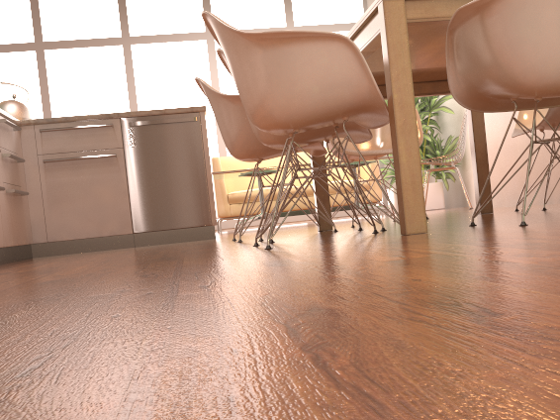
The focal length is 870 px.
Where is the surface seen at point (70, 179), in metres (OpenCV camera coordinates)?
(-1.36, -0.19, 5.90)

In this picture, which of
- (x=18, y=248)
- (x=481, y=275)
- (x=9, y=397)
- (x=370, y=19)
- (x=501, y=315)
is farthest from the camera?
(x=18, y=248)

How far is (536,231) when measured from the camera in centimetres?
221

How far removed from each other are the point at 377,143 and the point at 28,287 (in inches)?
149

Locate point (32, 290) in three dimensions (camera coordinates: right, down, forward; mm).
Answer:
(-537, 177, 1955)

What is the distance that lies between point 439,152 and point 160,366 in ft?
30.2

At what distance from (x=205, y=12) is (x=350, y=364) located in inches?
105

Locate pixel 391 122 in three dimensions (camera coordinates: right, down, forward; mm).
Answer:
(378, -296, 2951)

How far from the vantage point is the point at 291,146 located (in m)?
3.11

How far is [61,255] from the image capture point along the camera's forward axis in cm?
590

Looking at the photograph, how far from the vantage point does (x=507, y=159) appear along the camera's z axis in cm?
659

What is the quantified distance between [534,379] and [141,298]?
98 centimetres

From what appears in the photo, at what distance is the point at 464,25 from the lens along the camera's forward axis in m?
2.91

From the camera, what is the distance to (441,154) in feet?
32.2

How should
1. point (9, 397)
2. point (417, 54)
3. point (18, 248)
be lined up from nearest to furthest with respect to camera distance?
point (9, 397) → point (417, 54) → point (18, 248)

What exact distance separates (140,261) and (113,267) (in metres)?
0.38

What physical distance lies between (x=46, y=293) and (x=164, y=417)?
1354mm

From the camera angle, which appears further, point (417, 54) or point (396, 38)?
point (417, 54)

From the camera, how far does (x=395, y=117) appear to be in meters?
2.90

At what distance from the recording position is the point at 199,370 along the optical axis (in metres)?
0.64

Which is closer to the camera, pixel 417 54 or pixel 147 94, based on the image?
pixel 417 54

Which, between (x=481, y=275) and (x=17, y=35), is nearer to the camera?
(x=481, y=275)

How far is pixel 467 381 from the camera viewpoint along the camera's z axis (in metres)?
0.49
